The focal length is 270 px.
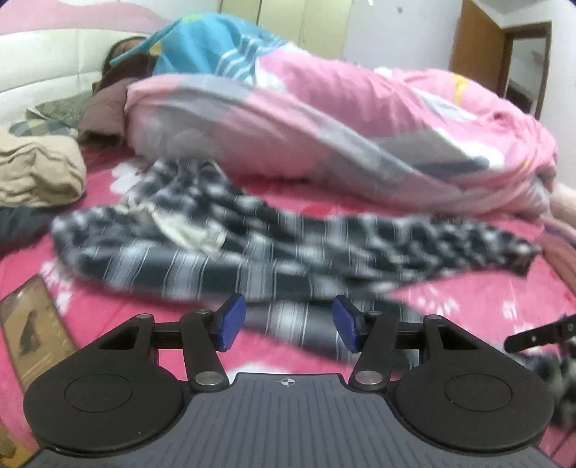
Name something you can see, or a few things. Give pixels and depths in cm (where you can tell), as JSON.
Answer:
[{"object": "folded beige garment", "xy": [36, 172]}, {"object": "flat brown book", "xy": [32, 323]}, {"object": "pink flowered bedspread", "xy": [468, 306], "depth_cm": 29.0}]

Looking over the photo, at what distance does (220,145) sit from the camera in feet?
1.42

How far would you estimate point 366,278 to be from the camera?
0.29 meters

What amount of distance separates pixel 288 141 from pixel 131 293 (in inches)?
12.83

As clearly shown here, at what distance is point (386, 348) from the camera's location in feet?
0.25

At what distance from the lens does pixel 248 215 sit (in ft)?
1.18

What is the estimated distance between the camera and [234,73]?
0.41 metres

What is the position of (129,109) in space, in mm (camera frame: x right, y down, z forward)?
(-331, -265, 443)

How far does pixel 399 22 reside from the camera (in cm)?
162.7

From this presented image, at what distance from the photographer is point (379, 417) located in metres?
0.05

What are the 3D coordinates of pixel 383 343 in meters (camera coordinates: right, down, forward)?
(0.031, 0.034, 0.079)

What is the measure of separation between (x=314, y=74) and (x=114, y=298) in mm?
437

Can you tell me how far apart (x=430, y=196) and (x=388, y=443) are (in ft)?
1.68

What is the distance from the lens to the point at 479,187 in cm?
48.5

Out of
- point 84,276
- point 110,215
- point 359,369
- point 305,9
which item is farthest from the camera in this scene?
point 305,9

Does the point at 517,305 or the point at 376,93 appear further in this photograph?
the point at 376,93

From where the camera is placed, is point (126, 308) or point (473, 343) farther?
point (126, 308)

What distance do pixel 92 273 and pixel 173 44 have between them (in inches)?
20.19
